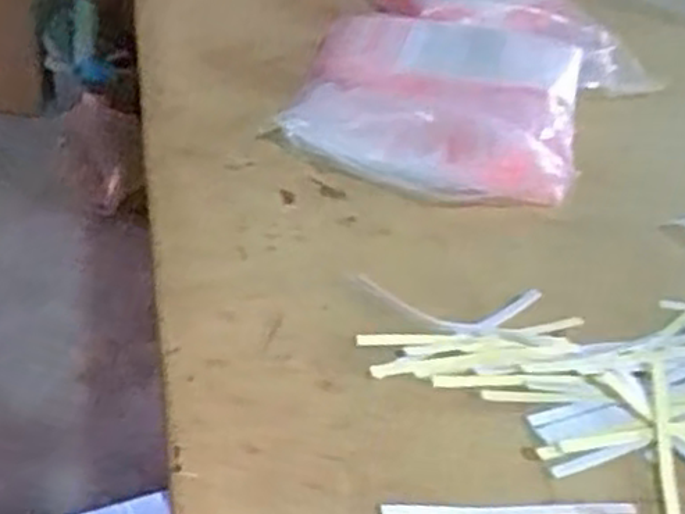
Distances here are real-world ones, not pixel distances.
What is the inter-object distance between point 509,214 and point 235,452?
230mm

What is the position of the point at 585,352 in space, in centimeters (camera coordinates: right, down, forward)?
(11.0, 4.3, 43.7)

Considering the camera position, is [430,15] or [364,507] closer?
[364,507]

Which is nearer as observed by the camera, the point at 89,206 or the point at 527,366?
the point at 527,366

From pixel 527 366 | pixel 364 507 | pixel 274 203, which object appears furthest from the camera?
pixel 274 203

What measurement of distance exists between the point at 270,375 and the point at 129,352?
3.885 feet

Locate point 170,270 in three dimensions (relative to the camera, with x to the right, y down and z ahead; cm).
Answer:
(-8.2, 0.6, 45.1)

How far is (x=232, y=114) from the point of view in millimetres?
575

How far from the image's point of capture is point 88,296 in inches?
63.40

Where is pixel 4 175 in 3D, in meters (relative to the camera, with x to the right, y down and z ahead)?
(-0.646, -0.156, 1.802)

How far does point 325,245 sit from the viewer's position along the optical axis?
49.0cm

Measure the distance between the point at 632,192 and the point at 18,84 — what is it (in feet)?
4.977

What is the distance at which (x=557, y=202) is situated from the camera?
1.756ft

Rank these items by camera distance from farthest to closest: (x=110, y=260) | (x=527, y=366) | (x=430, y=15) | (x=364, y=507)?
(x=110, y=260) > (x=430, y=15) > (x=527, y=366) > (x=364, y=507)

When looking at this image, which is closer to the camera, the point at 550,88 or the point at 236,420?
the point at 236,420

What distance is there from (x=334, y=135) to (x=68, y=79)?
140.1cm

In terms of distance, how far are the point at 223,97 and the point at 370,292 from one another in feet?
0.657

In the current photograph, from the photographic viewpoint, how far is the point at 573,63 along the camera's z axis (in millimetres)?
654

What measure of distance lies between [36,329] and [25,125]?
453 millimetres

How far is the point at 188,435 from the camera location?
0.364 m

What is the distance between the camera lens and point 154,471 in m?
1.292

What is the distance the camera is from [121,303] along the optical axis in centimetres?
158.4

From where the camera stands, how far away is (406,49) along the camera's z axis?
2.056 ft
